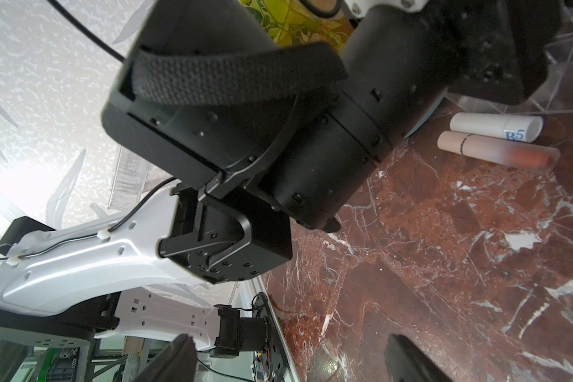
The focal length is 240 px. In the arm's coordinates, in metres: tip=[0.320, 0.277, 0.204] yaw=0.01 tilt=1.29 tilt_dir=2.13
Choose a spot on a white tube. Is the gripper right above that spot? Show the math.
White tube: pixel (511, 127)
Going straight down, the gripper lands at: (524, 347)
Offset right in the picture ≈ 0.055 m, after correcting for the viewing angle (in raw pixels, the point is left of the landing spot)
Offset up in the picture ≈ 0.148 m
Picture right, in the arm's axes = (cos(yaw), sin(yaw)) = (cos(0.01), sin(0.01)) = (1.000, 0.010)
Picture up, in the arm's axes = (-sin(yaw), cos(yaw)) = (-0.010, 1.000)
Move = offset right × picture right + offset up × picture up = 0.055 × (1.000, 0.010) + 0.148 × (-0.010, 1.000) = (0.054, 0.149) m
Target = tip + move = (0.320, 0.277) + (0.054, 0.149) = (0.374, 0.426) m
Length of the move = √(0.054² + 0.149²) = 0.158 m
Lined up (within 0.02 m)? 0.158 ≥ 0.02, so no
